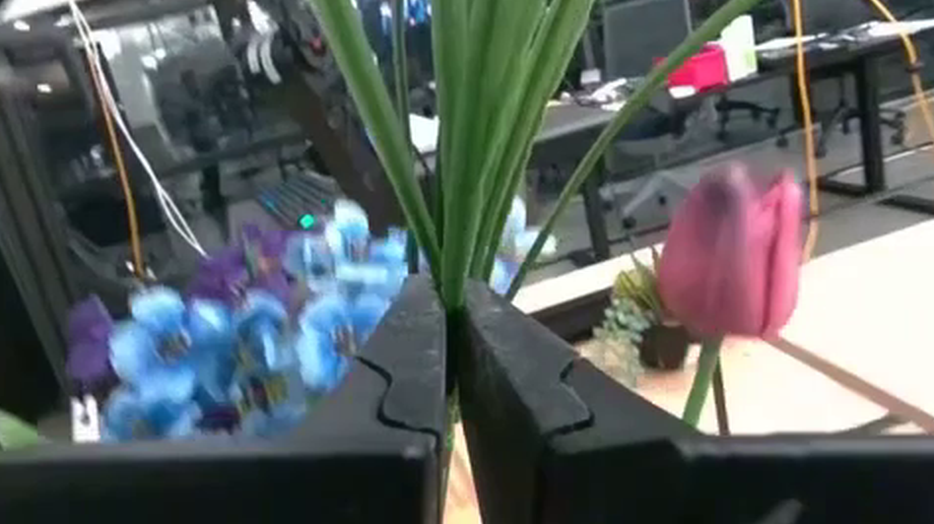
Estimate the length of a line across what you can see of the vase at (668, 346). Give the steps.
True size ~ 4.4 cm
Opposite edges: (639, 346), (688, 346)
Size in pixels = 688 - 639 = 49 px
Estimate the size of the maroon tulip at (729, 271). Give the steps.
True size ~ 4.5 cm
Opposite edges: (727, 334), (733, 165)
Size in pixels = sqrt((733 - 727)**2 + (334 - 165)**2) = 169 px
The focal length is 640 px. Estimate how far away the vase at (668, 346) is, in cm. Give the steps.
Distance = focal length * true size / size in pixels = 640 * 4.4 / 49 = 57.5 cm
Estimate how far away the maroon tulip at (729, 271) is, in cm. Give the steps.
Distance = focal length * true size / size in pixels = 640 * 4.5 / 169 = 17.0 cm
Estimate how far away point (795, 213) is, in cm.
16.3
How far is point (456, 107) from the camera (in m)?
0.102
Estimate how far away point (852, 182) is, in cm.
305.7
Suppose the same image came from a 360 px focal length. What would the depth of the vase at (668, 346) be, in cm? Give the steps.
Distance = focal length * true size / size in pixels = 360 * 4.4 / 49 = 32.3 cm
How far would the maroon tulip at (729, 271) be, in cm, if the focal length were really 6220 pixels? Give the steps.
Distance = focal length * true size / size in pixels = 6220 * 4.5 / 169 = 165.6 cm
